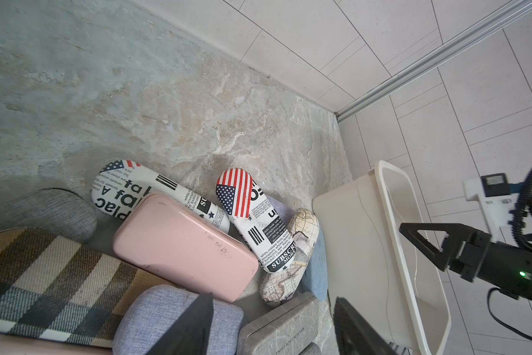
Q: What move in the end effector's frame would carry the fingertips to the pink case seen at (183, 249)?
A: 10.1 cm to the left; 6.9 cm down; 10.3 cm forward
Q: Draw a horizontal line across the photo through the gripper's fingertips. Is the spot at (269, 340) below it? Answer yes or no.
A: Yes
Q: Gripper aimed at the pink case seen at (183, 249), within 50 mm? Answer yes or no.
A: No
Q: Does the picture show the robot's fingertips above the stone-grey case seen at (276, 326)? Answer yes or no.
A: Yes
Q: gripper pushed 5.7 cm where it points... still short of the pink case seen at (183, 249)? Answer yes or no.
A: Yes
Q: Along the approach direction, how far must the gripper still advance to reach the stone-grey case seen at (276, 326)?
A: 9.3 cm
